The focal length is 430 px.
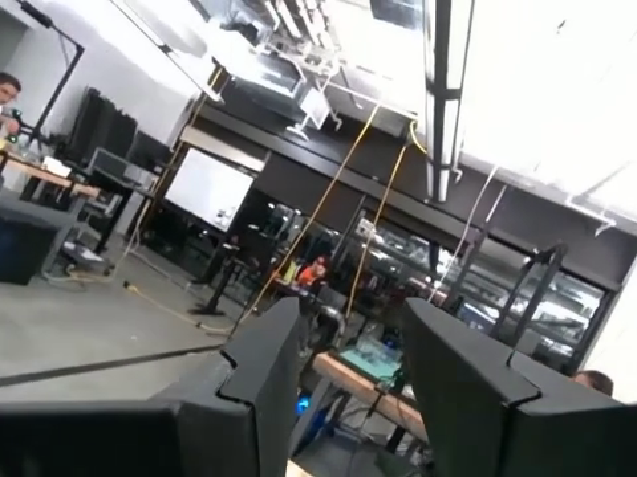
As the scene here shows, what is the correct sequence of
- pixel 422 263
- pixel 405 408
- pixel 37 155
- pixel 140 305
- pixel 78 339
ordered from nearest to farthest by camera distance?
pixel 405 408, pixel 78 339, pixel 37 155, pixel 140 305, pixel 422 263

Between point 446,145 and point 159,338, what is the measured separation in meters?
2.703

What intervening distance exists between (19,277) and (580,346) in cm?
574.4

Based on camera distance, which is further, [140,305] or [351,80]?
[351,80]

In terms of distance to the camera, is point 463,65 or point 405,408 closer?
point 405,408

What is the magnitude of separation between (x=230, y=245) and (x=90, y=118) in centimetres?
191.4

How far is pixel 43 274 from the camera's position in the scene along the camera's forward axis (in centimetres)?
336.7

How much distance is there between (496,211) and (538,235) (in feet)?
1.806

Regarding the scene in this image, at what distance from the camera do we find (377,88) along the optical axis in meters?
4.624

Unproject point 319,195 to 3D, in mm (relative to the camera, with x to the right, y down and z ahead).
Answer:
(7, -549, 5517)

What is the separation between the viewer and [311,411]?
2.195 metres

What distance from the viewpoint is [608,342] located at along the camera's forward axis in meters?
4.842

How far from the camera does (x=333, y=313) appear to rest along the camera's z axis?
4.147 m

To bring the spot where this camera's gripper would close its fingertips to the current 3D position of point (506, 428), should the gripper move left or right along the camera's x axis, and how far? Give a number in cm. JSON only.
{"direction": "right", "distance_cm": 1.8}

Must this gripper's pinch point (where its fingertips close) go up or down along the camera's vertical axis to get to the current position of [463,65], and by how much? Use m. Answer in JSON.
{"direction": "up", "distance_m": 0.892}

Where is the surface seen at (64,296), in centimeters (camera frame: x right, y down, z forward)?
(-198.0, 45.0, 329.4)

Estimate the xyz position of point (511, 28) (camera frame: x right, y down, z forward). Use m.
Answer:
(1.295, -1.411, 2.892)

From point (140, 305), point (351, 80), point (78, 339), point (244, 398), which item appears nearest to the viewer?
point (244, 398)

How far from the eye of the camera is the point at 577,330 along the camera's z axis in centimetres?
514.2

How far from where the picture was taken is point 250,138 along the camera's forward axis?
5755mm

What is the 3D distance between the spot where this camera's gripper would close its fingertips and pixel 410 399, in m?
2.226

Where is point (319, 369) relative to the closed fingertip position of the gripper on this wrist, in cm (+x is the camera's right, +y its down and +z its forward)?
(-0.6, 61.9, 198.6)

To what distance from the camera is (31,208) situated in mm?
3111

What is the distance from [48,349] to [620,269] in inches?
223.92

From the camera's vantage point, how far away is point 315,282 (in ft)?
14.608

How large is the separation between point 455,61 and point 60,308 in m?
3.042

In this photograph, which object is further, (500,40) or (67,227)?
(67,227)
